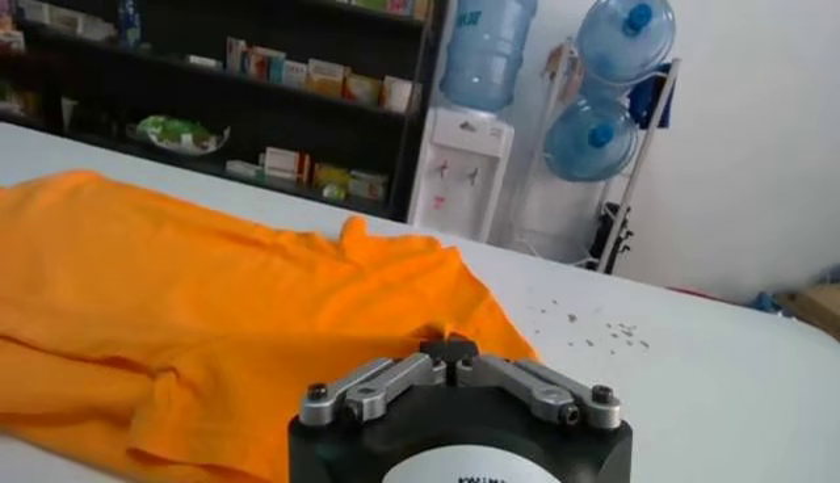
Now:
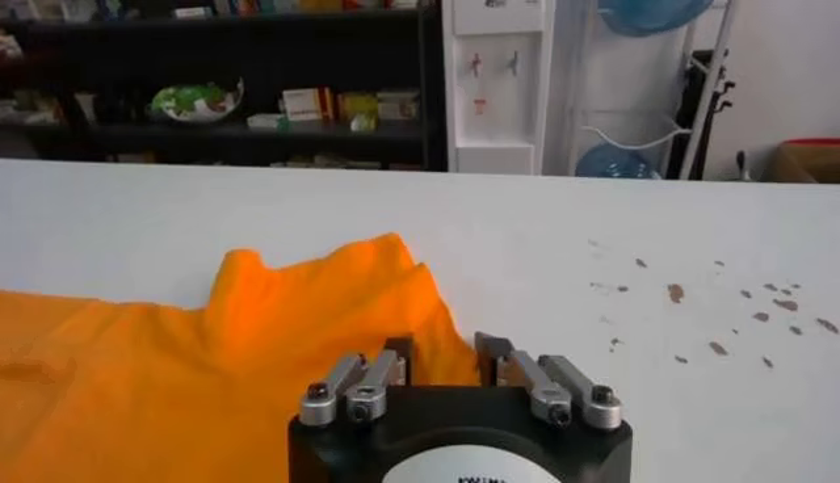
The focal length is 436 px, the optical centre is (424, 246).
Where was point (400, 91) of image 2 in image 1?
[373, 174]
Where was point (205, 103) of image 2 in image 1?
[191, 138]
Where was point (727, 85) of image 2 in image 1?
[628, 234]
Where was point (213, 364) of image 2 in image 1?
[299, 298]
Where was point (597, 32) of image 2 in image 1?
[540, 169]
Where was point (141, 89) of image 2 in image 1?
[128, 111]
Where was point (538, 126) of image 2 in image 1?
[483, 230]
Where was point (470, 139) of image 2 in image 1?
[426, 226]
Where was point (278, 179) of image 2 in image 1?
[314, 208]
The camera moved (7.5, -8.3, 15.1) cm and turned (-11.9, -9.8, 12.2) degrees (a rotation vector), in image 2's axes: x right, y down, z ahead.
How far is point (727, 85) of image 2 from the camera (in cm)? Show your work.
Same point in image 1: (628, 234)
Lens distortion: small
Without the rotation = (628, 234) rotated by (11.9, 9.8, -12.2) degrees = (720, 77)
Parallax in y = 77 - 85 = -8 px, too small to triangulate
Estimated depth ~ 127.1 cm
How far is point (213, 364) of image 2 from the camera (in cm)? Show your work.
Same point in image 1: (299, 298)
Lens distortion: small
Without the rotation = (299, 298) rotated by (11.9, 9.8, -12.2) degrees = (381, 224)
Parallax in x = 381 - 213 = 168 px
Pixels from centre = 381 - 424 = -43 px
Depth = (focal length * move right - pixels from centre * move ahead) / parallax = (436 * 7.5 - (-43) * 15.1) / 168 = (3270 - (-649.3)) / 168 = 3919.3 / 168 = 23.3 cm
